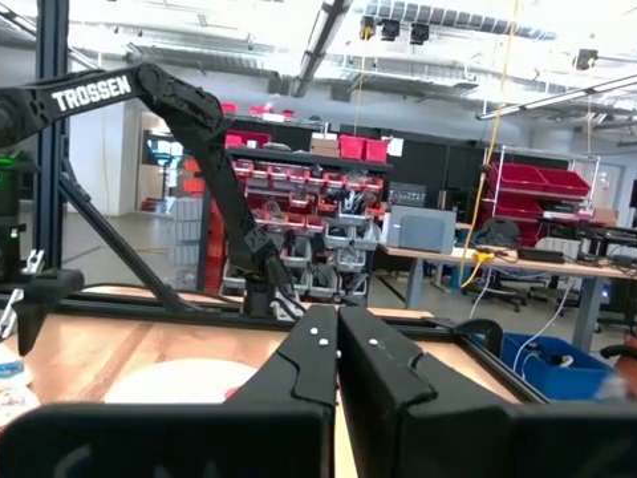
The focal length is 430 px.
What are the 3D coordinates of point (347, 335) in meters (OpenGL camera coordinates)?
(0.006, -0.019, -0.086)

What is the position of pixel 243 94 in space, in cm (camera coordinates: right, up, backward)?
(-90.9, 172.6, -510.1)

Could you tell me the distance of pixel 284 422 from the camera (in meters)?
0.035

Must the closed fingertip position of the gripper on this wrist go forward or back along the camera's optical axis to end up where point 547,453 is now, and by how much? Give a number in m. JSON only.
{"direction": "back", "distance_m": 0.072}

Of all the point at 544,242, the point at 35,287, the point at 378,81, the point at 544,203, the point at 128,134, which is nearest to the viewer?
the point at 35,287

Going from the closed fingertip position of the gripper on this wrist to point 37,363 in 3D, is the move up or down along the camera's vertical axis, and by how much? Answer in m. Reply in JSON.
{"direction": "down", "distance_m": 0.144}

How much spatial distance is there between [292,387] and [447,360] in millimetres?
718

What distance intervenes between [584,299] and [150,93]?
11.500ft

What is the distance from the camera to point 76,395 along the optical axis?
474 millimetres

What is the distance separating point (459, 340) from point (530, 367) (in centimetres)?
223.2

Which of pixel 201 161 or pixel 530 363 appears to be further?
pixel 530 363

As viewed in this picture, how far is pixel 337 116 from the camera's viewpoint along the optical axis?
5.167m

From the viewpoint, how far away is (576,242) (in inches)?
123.90

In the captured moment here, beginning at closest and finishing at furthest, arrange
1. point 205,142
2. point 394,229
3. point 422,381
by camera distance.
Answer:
point 422,381 → point 205,142 → point 394,229

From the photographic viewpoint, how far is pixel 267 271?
72.9 centimetres

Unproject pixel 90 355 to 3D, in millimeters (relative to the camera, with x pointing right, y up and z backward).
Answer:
(-319, -162, -577)

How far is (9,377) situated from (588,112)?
20.346 ft

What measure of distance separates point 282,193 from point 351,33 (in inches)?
112.81

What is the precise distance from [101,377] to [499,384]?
56.1cm

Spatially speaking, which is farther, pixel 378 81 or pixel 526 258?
pixel 378 81

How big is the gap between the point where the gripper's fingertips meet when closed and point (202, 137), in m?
0.536

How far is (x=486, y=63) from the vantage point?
4.902 m

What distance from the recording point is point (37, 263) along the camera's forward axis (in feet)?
2.205

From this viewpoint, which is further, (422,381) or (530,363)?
(530,363)

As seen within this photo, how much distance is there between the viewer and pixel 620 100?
5.282m

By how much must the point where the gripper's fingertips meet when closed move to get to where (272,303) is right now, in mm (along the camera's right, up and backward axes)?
(-89, -99, -673)

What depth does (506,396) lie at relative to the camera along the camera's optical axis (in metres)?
0.614
